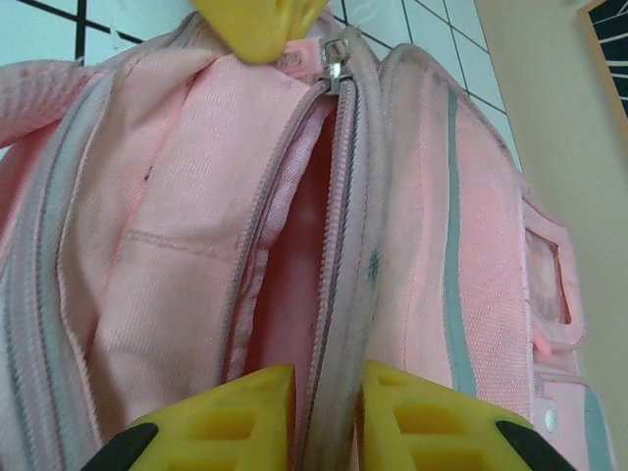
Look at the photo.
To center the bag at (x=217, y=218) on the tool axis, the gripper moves 29 mm to the left and 30 mm up.
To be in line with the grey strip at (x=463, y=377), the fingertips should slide 53 mm to the right.
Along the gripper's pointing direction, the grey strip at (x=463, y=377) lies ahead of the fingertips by 37 mm.
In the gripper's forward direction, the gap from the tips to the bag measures 30 mm.
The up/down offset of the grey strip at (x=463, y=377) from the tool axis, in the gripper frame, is 36 mm down.
